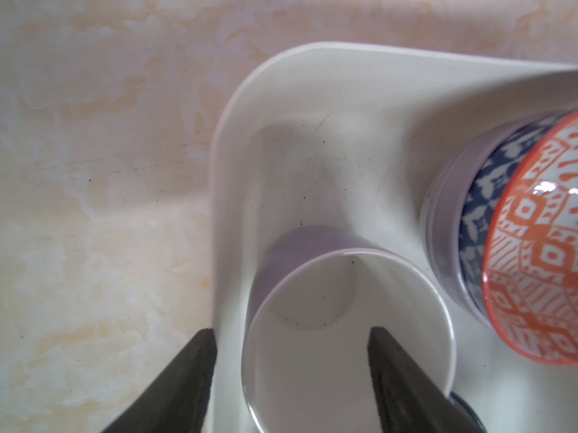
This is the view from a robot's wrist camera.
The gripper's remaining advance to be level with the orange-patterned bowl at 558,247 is 6.1 cm.
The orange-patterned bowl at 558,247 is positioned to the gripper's right.
